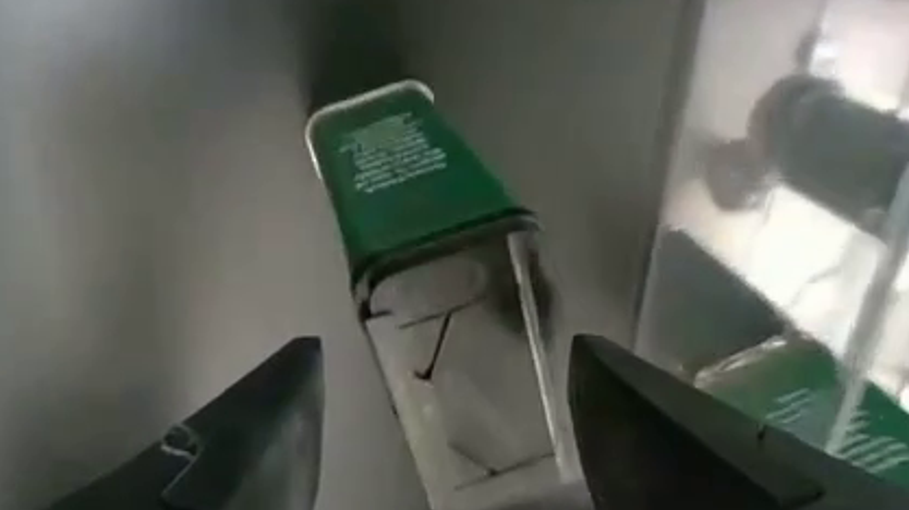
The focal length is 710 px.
Measured from the fingertips, the green rectangular spice tin near (417, 192) is 3.1 centimetres away.
